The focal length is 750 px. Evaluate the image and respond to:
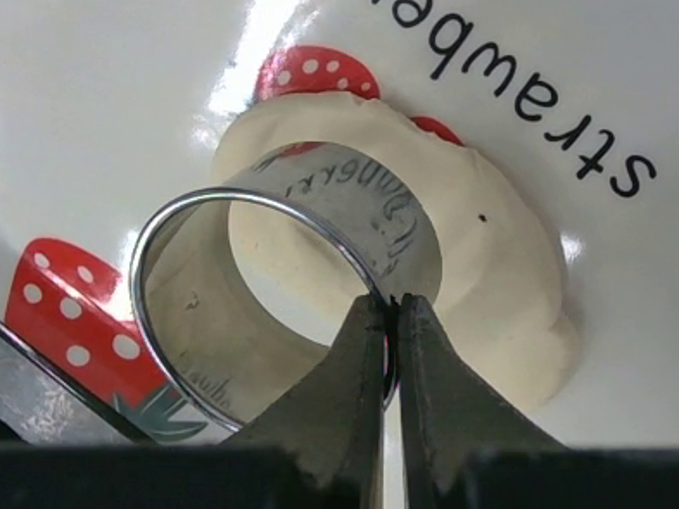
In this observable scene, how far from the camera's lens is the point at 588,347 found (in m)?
0.20

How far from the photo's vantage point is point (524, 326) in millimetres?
191

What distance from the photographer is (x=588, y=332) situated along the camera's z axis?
0.20m

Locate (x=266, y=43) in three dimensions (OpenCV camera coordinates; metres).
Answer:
(-0.019, -0.056, 0.198)

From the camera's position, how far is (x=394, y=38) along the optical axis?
0.18 meters

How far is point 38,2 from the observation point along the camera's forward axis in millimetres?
217

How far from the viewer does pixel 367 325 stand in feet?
0.40

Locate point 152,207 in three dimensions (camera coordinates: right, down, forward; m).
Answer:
(-0.055, -0.014, 0.229)

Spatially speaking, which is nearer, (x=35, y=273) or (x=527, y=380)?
(x=527, y=380)

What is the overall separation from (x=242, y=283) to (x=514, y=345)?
0.07 metres

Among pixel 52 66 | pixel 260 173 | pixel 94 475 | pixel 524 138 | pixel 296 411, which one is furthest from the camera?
pixel 52 66

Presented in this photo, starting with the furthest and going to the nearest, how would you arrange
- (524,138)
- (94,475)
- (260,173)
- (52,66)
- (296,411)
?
(52,66), (524,138), (260,173), (296,411), (94,475)

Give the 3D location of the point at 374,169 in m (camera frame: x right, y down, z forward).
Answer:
(0.008, -0.018, 0.160)

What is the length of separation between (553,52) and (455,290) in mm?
65

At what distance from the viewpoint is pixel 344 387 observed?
0.10 metres

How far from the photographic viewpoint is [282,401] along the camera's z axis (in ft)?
0.31

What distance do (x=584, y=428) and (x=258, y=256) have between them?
0.10m

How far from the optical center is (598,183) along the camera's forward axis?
0.18m

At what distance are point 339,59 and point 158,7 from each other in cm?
5.3

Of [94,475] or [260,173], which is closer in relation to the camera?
[94,475]

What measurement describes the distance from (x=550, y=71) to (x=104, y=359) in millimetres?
166

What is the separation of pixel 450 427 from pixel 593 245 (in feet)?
0.39

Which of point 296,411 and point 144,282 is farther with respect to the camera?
point 144,282
